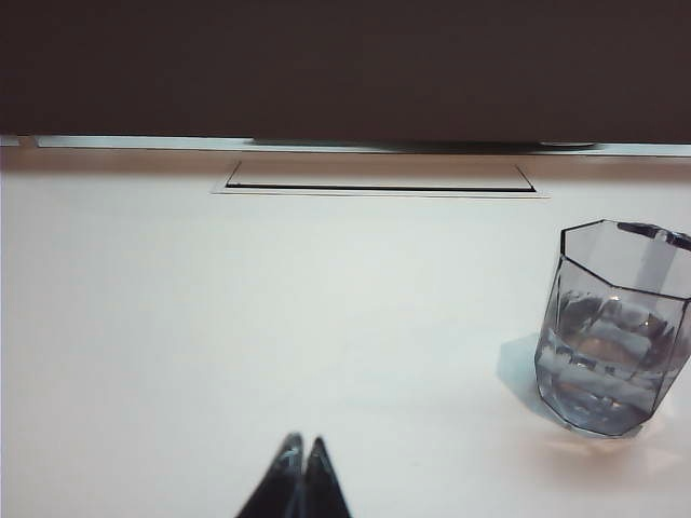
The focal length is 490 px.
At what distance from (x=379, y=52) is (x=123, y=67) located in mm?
332

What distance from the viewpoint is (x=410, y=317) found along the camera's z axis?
1.237 ft

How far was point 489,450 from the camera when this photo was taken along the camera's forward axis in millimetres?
274

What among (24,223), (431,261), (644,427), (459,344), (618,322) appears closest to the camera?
(618,322)

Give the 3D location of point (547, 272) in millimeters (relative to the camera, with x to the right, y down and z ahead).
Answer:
(171, 11, 434)

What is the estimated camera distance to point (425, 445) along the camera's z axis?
0.907 feet

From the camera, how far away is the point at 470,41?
0.609 metres

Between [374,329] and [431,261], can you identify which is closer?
[374,329]

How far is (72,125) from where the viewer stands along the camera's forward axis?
26.97 inches

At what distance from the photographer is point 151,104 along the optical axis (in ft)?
2.182

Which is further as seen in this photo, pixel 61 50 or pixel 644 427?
pixel 61 50

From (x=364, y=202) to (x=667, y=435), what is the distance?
0.367 m

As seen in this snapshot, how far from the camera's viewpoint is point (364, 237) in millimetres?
487

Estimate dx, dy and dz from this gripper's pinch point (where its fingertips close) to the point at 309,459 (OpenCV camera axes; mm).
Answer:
(-16, 71, 174)

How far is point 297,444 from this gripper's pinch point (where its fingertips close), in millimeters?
195

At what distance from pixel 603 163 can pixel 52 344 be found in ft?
2.201

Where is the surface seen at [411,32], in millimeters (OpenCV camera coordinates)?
(70, -280, 607)

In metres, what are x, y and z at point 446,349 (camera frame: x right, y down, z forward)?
(0.065, 0.063, 0.346)

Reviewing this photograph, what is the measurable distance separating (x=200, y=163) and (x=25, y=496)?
490mm

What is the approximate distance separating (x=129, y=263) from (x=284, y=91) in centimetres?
32.8

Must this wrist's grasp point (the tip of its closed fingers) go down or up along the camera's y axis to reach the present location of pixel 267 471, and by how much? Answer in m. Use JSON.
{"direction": "down", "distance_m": 0.074}

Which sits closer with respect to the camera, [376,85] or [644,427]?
[644,427]

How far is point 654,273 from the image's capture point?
0.942 ft

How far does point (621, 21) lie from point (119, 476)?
2.238 ft

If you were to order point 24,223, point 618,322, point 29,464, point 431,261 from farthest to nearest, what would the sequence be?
point 24,223
point 431,261
point 29,464
point 618,322

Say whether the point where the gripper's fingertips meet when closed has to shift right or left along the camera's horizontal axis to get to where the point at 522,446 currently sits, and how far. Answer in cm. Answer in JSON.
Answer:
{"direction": "right", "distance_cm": 10.3}

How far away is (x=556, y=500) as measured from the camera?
0.249 metres
